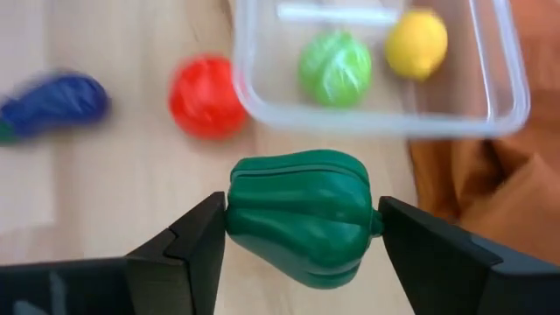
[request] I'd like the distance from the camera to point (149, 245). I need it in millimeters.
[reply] around 68 mm
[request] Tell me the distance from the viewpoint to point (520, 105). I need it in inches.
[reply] around 6.3 in
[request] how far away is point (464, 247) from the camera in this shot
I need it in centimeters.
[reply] around 6.9 cm
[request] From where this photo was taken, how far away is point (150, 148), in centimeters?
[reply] around 20.1 cm
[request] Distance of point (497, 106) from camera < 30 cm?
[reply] yep
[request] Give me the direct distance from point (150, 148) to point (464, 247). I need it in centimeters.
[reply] around 19.1 cm
